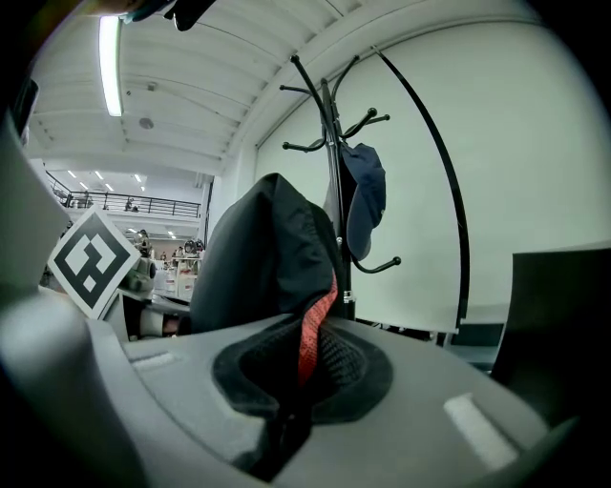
(1) Check whether the distance from the camera to the spot at <435, 300> exceeds 30 centimetres.
Solution: Yes
(2) Which of the spot at <368, 291> and the spot at <333, 120> is at the front, depth-wise?
Solution: The spot at <333, 120> is the nearer one.
(3) what is distance between the spot at <435, 300> and the spot at <333, 120>
Solution: approx 70.5 centimetres
(4) Now find how far the spot at <368, 291> is from the spot at <245, 153>.
Solution: My estimate is 204.6 centimetres.
(5) What depth does the camera see the spot at <343, 328> at?
Solution: Its depth is about 8.2 centimetres.
(6) Checking: how far is the spot at <399, 167> from the spot at <243, 265>?
Solution: Roughly 73.6 centimetres.
